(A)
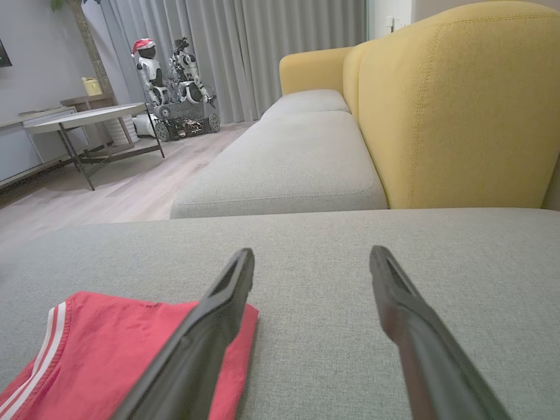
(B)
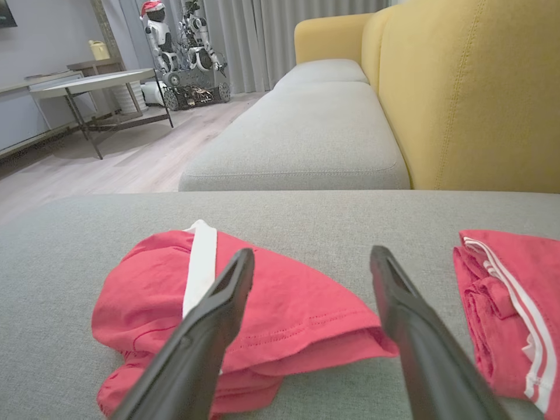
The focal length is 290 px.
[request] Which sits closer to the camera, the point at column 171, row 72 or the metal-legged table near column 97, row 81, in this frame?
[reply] The metal-legged table near column 97, row 81
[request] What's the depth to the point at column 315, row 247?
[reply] 0.33 meters
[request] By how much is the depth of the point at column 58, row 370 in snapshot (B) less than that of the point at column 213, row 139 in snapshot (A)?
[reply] 2.95 meters
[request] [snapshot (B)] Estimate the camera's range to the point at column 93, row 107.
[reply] 2.81 meters
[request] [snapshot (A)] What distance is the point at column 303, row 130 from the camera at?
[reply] 1.15 meters
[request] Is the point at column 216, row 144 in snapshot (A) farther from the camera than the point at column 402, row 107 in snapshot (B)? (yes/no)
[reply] Yes
